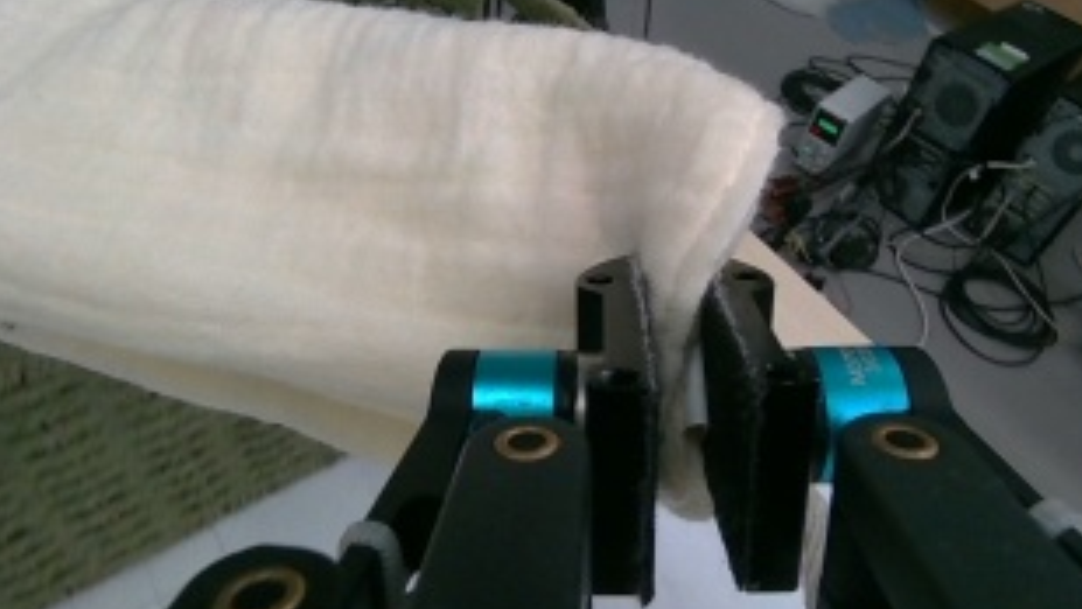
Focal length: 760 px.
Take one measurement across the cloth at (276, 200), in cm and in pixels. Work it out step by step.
Physical span ≈ 8.8 cm
Edge pixels: (237, 412), (314, 3)
Span in the image = √((314 − 237)² + (412 − 3)²) = 416 px
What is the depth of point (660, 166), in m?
0.124
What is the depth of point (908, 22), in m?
2.296
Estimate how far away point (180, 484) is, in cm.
25.6
